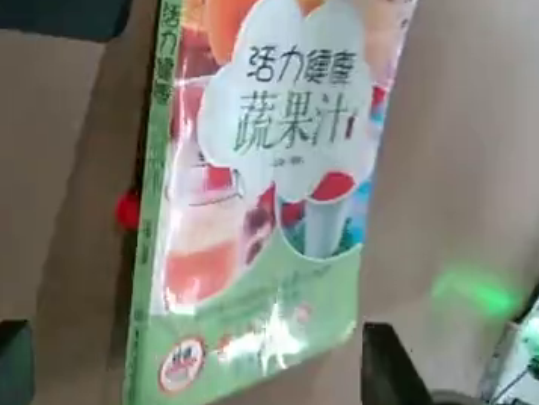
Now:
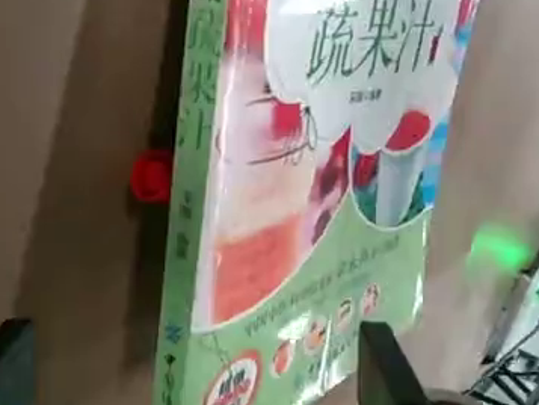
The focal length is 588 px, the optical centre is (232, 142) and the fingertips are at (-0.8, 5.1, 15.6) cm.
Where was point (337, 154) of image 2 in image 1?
[264, 202]
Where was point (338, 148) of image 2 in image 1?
[265, 198]
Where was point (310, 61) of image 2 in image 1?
[236, 139]
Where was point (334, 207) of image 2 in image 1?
[264, 240]
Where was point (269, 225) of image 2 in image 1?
[208, 247]
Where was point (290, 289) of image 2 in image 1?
[228, 295]
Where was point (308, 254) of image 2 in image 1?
[243, 271]
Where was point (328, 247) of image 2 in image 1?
[261, 268]
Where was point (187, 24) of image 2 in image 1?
[149, 119]
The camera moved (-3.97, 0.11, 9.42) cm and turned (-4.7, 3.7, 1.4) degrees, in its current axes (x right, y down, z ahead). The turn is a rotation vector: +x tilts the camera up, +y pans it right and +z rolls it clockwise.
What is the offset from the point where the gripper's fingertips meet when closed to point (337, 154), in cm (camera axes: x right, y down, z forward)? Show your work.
In image 1: (264, 202)
Lens distortion: small
With the camera's turn undone = (264, 202) rotated by (4.7, -3.7, -1.4) degrees = (227, 153)
Shift in x = 227 - 337 = -110 px
Pixels from centre = 227 - 232 = -5 px
Depth = (focal length · move right - pixels from centre · move ahead) / shift = (588 · (-3.97) - (-5) · 9.42) / (-110) = (-2334.36 - (-47.1)) / (-110) = -2287.26 / (-110) = 20.8 cm
Right of the camera = (x - centre x) · depth / focal length = (337 - 232) · 20.8 / 588 = 3.7 cm
Down from the camera = (y - centre y) · depth / focal length = (154 - 142) · 20.8 / 588 = 0.4 cm
From the fingertips = (right, down, depth) - fingertips = (3.7, 0.4, 20.8) - (-0.8, 5.1, 15.6) = (4.5, -4.7, 5.2) cm
Would the fingertips close on that exact spot? no
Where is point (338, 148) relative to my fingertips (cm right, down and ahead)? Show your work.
In image 1: (265, 198)
Lens distortion: small
With the camera's turn undone = (265, 198) rotated by (4.7, -3.7, -1.4) degrees = (228, 149)
Shift in x = 228 - 338 = -110 px
Pixels from centre = 228 - 232 = -4 px
Depth = (focal length · move right - pixels from centre · move ahead) / shift = (588 · (-3.97) - (-4) · 9.42) / (-110) = (-2334.36 - (-37.68)) / (-110) = -2296.68 / (-110) = 20.9 cm
Right of the camera = (x - centre x) · depth / focal length = (338 - 232) · 20.9 / 588 = 3.8 cm
Down from the camera = (y - centre y) · depth / focal length = (148 - 142) · 20.9 / 588 = 0.2 cm
From the fingertips = (right, down, depth) - fingertips = (3.8, 0.2, 20.9) - (-0.8, 5.1, 15.6) = (4.6, -4.9, 5.3) cm
Would the fingertips close on that exact spot? no
